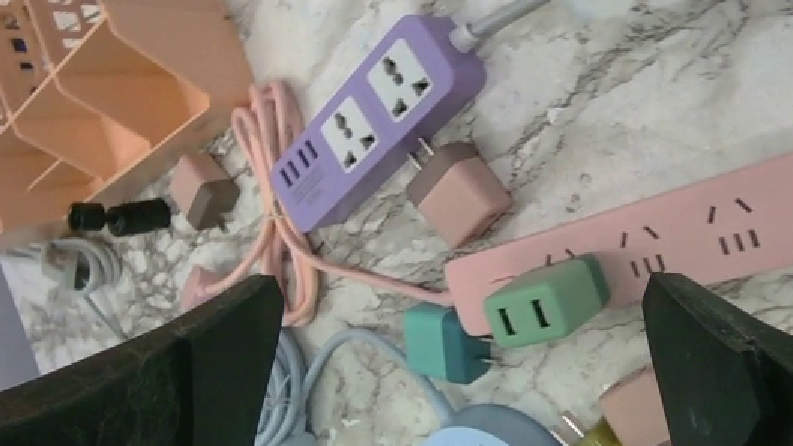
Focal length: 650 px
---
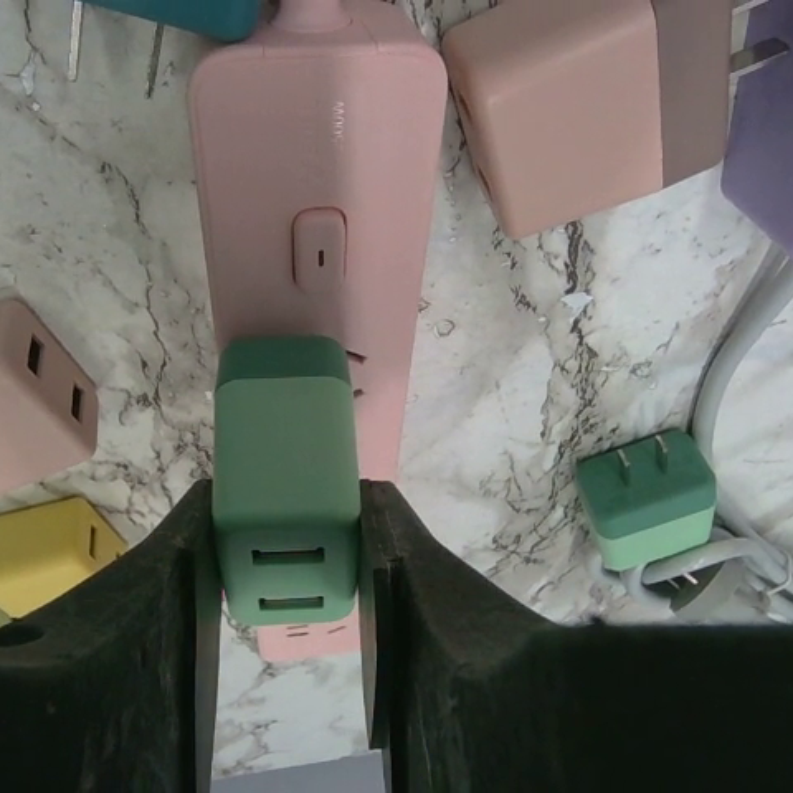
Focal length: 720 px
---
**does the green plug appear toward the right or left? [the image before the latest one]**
right

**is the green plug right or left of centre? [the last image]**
right

